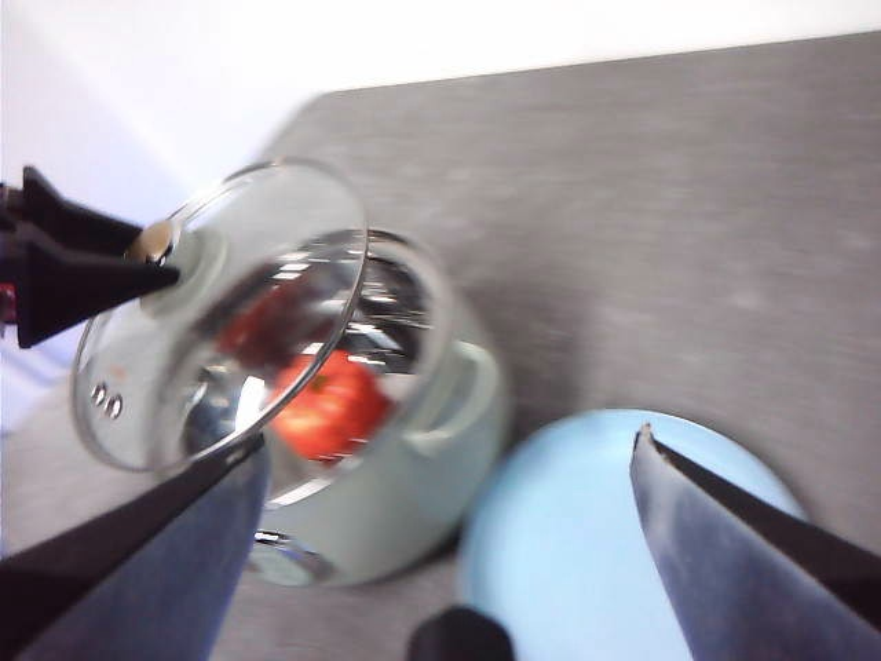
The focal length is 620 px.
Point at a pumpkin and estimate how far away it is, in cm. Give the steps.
Pixel: (328, 405)
Edges: (299, 454), (371, 370)
Size in the image = √((371 − 299)² + (454 − 370)²) = 111 px
Real size ≈ 7.7 cm
Distance from the camera = focal length × real size / size in the image = 620 × 7.7 / 111 = 43.0 cm
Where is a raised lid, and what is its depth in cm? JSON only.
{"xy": [227, 311], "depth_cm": 46.1}
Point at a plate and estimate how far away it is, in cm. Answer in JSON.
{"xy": [578, 550], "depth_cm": 39.9}
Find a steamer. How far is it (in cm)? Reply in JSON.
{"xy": [399, 477], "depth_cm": 37.0}
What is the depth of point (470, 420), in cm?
35.3
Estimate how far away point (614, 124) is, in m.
0.670
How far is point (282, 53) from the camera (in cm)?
101.7
